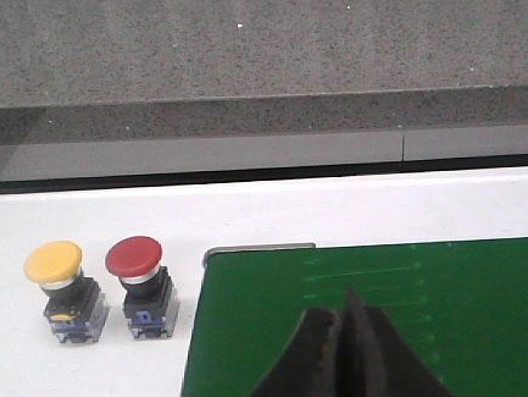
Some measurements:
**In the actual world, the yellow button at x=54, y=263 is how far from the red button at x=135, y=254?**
Best guess: 5.5 cm.

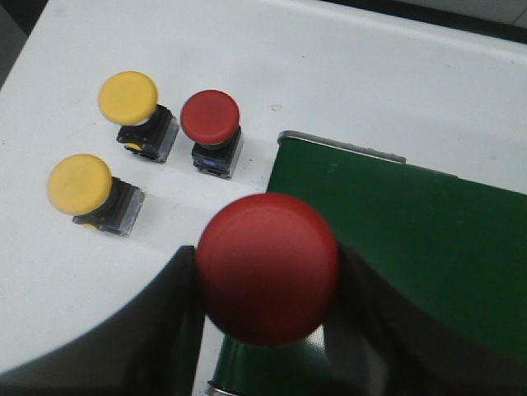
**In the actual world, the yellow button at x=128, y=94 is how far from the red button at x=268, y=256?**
Best guess: 20.2 cm.

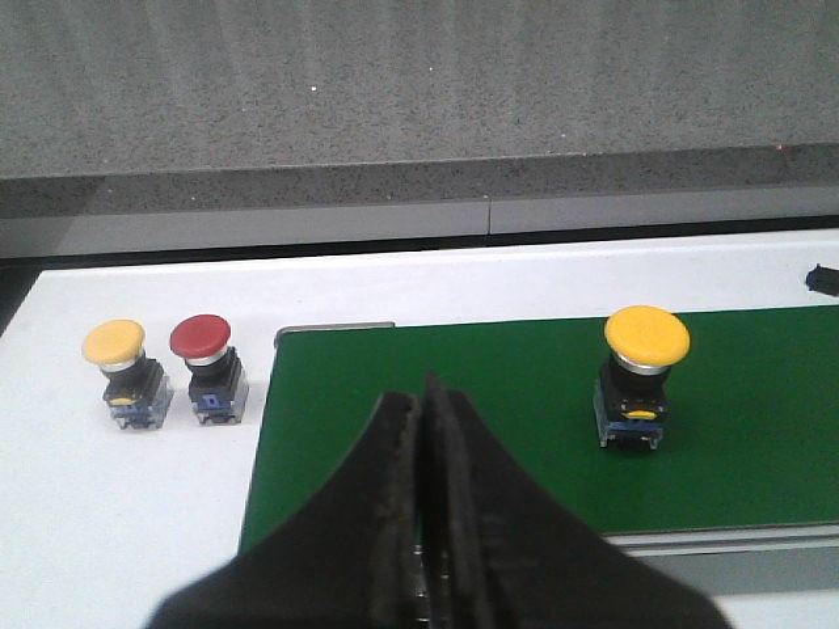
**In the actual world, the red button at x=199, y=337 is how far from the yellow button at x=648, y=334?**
Best guess: 27.3 cm.

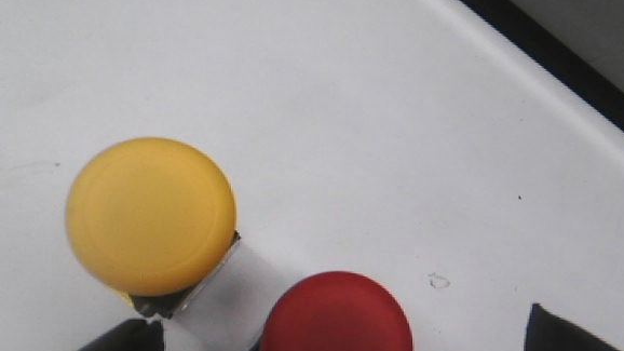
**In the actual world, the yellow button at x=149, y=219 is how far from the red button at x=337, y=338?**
Best guess: 5.3 cm.

